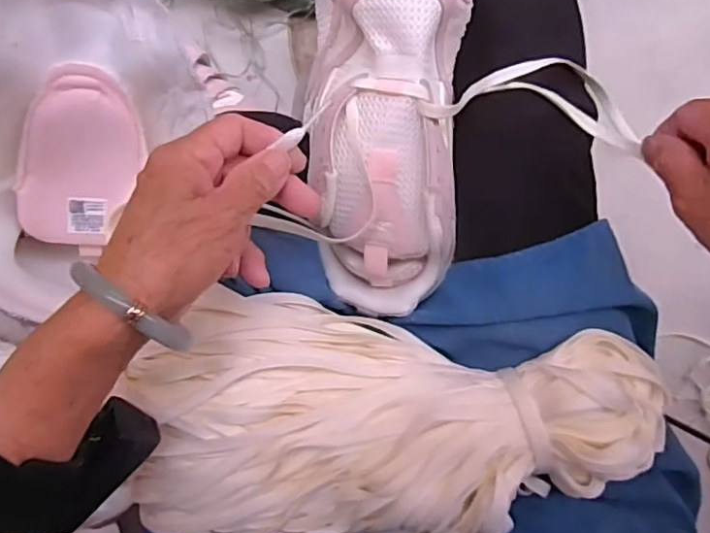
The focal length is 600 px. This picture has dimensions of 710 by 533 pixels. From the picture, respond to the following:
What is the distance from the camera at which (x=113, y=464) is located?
302mm

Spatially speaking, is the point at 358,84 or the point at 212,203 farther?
the point at 358,84

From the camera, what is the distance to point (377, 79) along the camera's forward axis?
36.2 centimetres

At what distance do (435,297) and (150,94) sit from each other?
23.1 centimetres

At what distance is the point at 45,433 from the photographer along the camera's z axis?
24.9 centimetres

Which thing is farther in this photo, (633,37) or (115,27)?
(633,37)

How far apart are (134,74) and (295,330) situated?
18.4cm

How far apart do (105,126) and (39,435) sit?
20.3cm

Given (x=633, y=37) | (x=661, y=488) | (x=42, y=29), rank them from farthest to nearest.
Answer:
(x=633, y=37) → (x=661, y=488) → (x=42, y=29)

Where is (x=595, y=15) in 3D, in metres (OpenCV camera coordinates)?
(0.284, -0.302, 0.726)

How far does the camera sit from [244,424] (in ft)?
1.139

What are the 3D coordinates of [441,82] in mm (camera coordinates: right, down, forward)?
(55, -120, 388)

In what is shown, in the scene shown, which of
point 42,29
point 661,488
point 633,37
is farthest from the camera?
point 633,37

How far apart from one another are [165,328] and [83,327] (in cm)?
3.4

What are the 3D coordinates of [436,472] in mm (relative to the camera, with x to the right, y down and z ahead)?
(42, 109, 328)

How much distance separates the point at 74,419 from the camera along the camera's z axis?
261 mm

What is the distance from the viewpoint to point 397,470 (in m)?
0.335

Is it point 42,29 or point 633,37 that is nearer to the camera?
point 42,29

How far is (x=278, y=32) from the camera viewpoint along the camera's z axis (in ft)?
2.237

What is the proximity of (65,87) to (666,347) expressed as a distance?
0.729 meters

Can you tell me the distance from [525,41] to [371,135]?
0.158 metres

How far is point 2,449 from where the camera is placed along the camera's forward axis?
24.2 cm

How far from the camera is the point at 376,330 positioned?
1.328 feet
